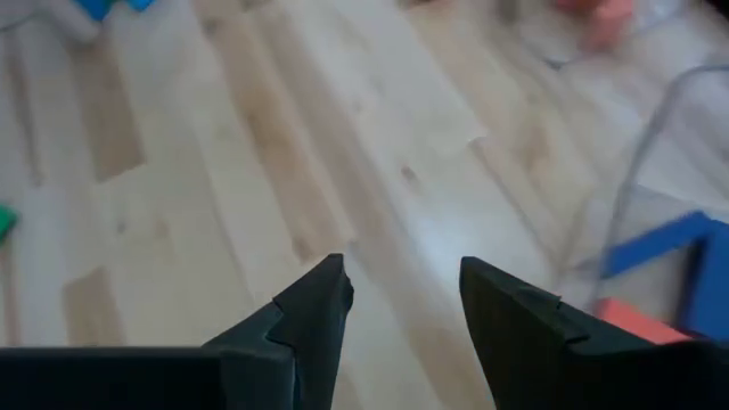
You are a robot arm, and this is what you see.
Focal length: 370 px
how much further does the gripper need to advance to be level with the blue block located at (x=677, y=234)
Roughly 11.2 centimetres ahead of the tips.
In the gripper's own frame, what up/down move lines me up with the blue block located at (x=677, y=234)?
It's 4.0 centimetres down.
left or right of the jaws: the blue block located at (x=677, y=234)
Easy: right.
